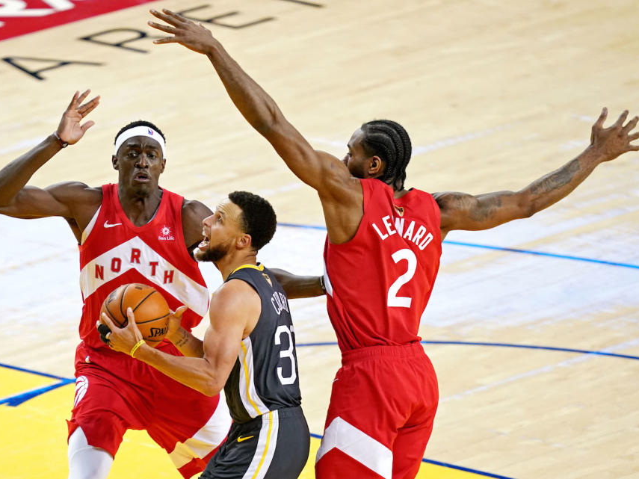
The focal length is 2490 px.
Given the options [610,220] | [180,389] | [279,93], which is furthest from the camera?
[279,93]

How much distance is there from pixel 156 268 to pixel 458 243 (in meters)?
10.0

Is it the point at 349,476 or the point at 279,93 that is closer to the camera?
the point at 349,476

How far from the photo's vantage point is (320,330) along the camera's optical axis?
20.5 metres

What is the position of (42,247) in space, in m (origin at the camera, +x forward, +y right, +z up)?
(24.19, -2.69, -0.08)

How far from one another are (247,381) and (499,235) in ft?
41.1

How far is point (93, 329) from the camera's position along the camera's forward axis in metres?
14.0

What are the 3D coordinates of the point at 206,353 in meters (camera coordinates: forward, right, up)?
(11.21, -0.51, -0.51)

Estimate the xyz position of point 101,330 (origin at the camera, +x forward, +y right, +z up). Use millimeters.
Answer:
(11628, -1019, -426)

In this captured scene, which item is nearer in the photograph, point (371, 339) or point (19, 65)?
point (371, 339)

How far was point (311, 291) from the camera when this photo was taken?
13.8 metres

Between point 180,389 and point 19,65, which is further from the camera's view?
point 19,65

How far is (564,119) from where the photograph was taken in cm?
2950

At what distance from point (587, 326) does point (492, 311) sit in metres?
1.04

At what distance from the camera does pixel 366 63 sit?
33754 mm

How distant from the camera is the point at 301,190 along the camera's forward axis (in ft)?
86.3

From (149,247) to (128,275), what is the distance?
218 millimetres

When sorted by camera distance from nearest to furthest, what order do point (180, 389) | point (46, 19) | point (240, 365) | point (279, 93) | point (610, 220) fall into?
1. point (240, 365)
2. point (180, 389)
3. point (610, 220)
4. point (279, 93)
5. point (46, 19)

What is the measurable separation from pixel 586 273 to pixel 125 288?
10683mm

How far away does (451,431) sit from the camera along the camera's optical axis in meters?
16.9

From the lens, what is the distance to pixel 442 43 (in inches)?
1371

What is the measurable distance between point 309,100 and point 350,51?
3.34 metres

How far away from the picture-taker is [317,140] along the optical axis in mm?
28688
